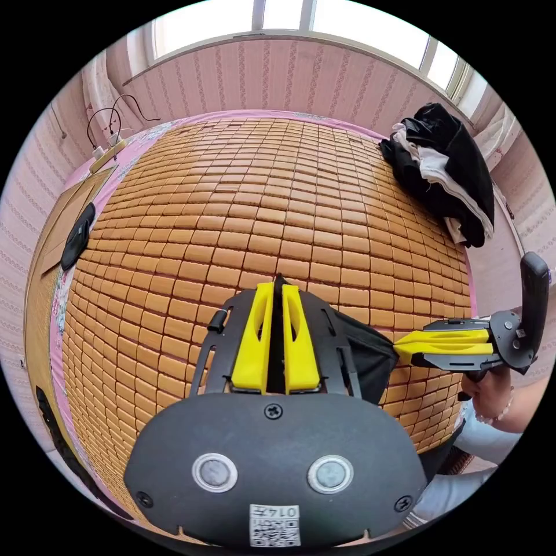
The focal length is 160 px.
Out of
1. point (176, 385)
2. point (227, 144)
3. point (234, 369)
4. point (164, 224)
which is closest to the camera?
point (234, 369)

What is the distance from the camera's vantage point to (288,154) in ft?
0.823

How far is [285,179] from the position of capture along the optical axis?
0.750 ft

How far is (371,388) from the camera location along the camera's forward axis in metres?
0.151

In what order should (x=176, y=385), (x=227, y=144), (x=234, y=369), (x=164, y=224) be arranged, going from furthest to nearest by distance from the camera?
1. (x=227, y=144)
2. (x=164, y=224)
3. (x=176, y=385)
4. (x=234, y=369)

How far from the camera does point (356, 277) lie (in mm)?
186

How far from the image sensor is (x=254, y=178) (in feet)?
0.745

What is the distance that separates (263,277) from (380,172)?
329 mm

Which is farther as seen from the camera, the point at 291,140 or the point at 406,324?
the point at 291,140

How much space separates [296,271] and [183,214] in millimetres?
187

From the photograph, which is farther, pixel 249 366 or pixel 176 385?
pixel 176 385

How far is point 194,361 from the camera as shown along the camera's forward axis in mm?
157

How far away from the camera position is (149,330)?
6.19 inches

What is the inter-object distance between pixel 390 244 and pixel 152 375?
0.365m

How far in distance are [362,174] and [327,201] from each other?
0.127 metres

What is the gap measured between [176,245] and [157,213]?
8.9 cm

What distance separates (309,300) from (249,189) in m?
0.204

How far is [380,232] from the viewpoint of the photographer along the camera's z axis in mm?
208

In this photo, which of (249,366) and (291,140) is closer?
(249,366)

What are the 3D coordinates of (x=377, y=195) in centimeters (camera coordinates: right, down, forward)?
(17.1, -15.5, 23.1)

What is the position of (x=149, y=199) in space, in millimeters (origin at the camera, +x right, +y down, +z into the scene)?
(-238, -152, 214)

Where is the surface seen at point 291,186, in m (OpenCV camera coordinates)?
(0.018, -0.148, 0.224)

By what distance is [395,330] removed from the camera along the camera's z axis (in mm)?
169
